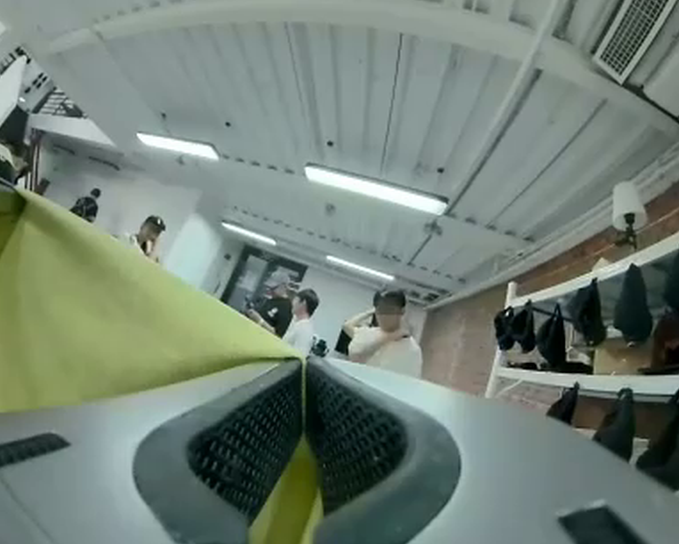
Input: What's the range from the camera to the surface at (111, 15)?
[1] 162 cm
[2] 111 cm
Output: [2] 111 cm
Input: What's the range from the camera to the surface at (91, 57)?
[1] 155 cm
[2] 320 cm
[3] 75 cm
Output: [1] 155 cm
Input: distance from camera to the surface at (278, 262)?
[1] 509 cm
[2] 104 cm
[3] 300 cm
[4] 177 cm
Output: [1] 509 cm
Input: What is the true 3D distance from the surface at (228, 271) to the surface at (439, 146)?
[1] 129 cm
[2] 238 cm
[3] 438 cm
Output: [3] 438 cm
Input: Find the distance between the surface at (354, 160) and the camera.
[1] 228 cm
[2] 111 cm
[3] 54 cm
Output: [1] 228 cm
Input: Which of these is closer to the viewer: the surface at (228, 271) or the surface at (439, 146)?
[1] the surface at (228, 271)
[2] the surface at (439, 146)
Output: [2] the surface at (439, 146)
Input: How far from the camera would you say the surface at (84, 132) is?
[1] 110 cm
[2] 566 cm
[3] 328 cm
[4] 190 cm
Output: [3] 328 cm
